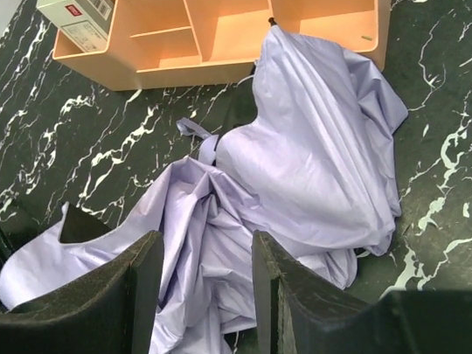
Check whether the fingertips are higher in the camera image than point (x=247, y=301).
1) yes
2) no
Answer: 1
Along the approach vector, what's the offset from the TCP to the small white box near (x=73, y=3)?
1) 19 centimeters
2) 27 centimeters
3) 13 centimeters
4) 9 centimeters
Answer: 2
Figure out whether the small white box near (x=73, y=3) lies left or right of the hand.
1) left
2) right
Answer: 1
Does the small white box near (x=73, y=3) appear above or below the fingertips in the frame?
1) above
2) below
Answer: 1
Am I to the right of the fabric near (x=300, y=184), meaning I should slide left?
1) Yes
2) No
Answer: 2
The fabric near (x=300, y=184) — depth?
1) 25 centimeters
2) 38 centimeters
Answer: 1
